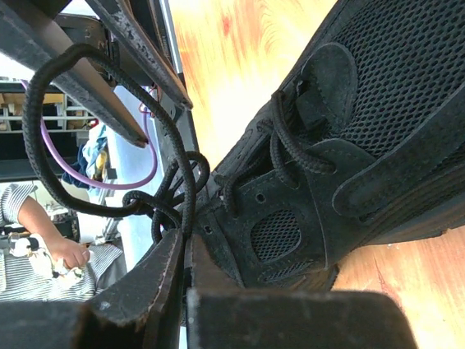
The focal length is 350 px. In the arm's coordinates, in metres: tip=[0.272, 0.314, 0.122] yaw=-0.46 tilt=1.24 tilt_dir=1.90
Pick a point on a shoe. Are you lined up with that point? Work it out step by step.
Shoe: pixel (390, 151)
Where the gripper would land, going straight down: (218, 233)
Offset right in the image ~ 0.062 m
Offset up in the image ~ 0.036 m
Image right, in the arm's axes = (cos(yaw), sin(yaw)) = (cos(-0.46), sin(-0.46)) = (0.896, -0.444)
Image up, in the arm's axes = (-sin(yaw), cos(yaw)) = (0.444, 0.896)
Move = offset right * image right + offset up * image up = 0.062 * (0.896, -0.444) + 0.036 * (0.444, 0.896) = (0.072, 0.005) m
Target = tip + move = (0.272, 0.314) + (0.072, 0.005) = (0.344, 0.319) m
Length of the move = sqrt(0.072**2 + 0.005**2) = 0.072 m
Lined up (within 0.02 m)? 0.072 >= 0.02, so no
